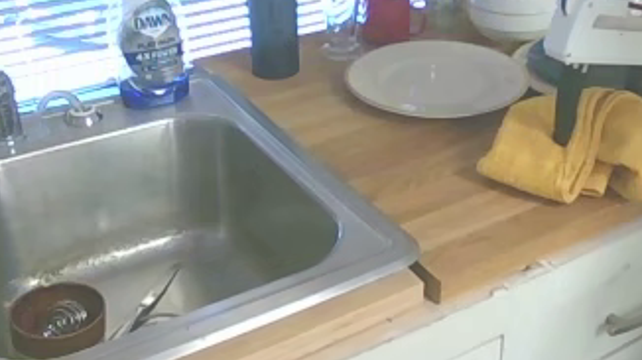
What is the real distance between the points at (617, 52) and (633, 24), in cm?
3.5
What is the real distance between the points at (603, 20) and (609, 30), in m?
0.014
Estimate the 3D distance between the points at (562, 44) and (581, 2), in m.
0.046
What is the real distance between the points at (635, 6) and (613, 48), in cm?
4.9
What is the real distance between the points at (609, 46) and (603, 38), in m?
0.015
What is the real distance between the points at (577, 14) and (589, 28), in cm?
2.6
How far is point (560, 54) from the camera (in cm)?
81.6
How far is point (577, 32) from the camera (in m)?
0.808
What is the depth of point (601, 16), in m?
0.820
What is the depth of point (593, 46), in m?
0.827
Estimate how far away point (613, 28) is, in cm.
83.2
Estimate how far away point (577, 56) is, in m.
0.821
